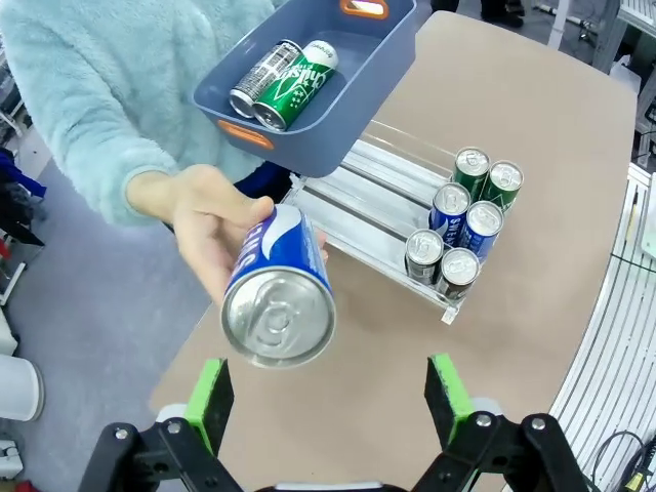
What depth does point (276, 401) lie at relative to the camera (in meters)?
0.569

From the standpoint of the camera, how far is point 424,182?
65.3cm

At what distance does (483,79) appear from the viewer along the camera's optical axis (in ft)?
2.371

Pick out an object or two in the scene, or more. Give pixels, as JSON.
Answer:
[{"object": "blue can", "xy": [279, 290]}]

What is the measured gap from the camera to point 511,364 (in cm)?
51.9

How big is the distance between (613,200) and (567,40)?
2.114m

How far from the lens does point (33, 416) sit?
148.3 cm

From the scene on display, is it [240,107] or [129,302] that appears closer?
[240,107]

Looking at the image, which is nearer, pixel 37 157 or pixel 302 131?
pixel 302 131

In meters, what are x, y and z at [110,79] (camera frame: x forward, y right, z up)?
(0.412, -0.305, 0.236)

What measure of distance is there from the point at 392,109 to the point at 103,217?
6.507 ft

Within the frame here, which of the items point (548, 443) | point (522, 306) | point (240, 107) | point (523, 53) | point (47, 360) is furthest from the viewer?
point (47, 360)

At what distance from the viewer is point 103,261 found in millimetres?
1854

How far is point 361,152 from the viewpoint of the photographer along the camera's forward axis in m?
0.704

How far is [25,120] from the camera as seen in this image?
2.843 m

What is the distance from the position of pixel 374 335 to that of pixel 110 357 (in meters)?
1.647

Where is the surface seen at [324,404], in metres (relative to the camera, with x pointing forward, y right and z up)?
(0.554, -0.008, -0.248)

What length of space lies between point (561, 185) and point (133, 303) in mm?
1875
